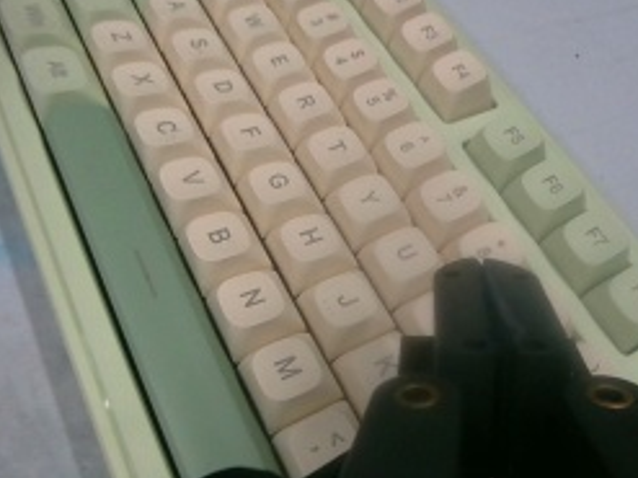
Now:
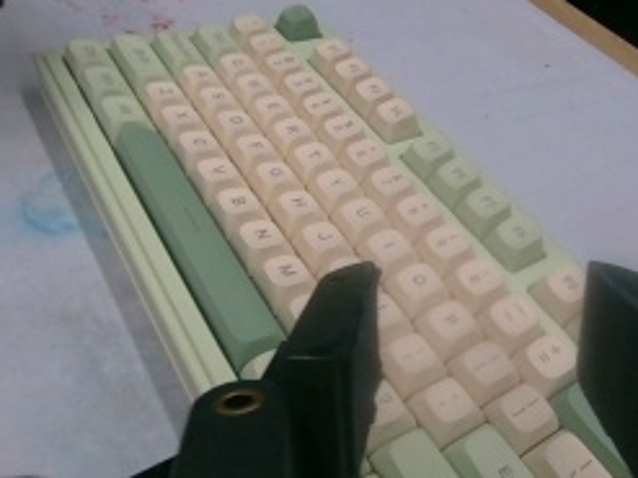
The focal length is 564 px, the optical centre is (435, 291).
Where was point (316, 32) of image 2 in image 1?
out of view
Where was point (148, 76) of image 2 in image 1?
[95, 10]
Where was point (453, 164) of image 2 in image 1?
[544, 167]
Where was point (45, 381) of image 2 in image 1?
out of view
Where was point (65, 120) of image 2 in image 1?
out of view
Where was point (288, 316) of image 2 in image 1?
[285, 456]
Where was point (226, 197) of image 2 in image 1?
[199, 230]
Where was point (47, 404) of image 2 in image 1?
out of view
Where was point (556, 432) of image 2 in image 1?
out of view
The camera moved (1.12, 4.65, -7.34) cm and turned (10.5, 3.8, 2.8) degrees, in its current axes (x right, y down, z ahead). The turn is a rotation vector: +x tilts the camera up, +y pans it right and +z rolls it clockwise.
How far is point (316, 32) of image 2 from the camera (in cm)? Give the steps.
Same point in image 1: out of view, so can't triangulate
Depth ~ 29.8 cm
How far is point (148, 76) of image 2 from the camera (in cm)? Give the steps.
Same point in image 1: (95, 10)
Lens distortion: small
Without the rotation = (95, 10) rotated by (-10.5, -3.8, -2.8) degrees = (57, 137)
Shift in x = 57 - 148 = -91 px
Pixels from centre = 57 - 435 = -378 px
Depth = (focal length * move right - pixels from centre * move ahead) / shift = (564 * 1.12 - (-378) * (-7.34)) / (-91) = (631.68 - 2774.52) / (-91) = -2142.84 / (-91) = 23.5 cm
